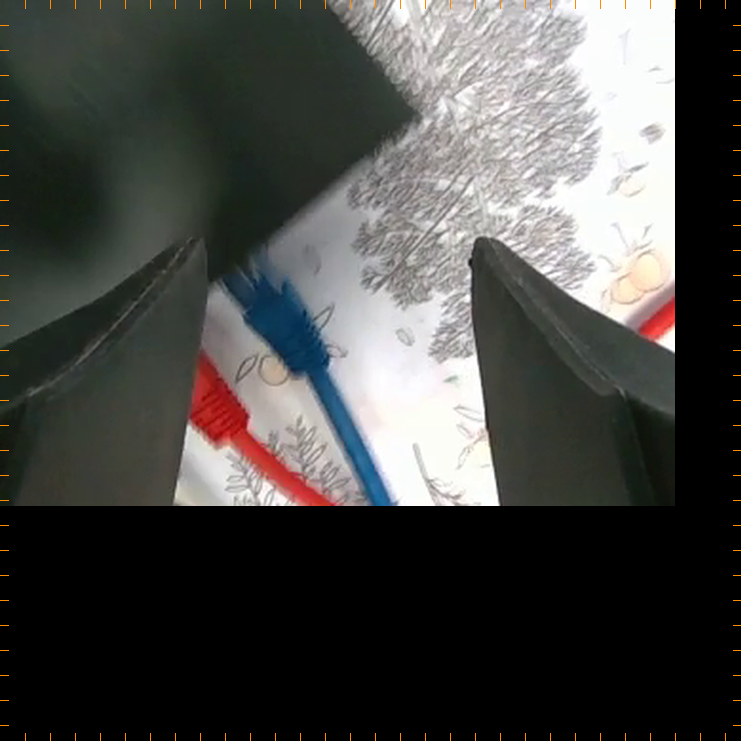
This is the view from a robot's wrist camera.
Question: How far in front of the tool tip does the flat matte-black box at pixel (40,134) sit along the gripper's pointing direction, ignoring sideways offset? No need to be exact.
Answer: 1 in

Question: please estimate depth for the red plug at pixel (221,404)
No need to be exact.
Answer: 8 in

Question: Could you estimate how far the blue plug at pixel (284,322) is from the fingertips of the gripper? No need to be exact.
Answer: 2 in

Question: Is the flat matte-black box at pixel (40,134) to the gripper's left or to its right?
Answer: Left

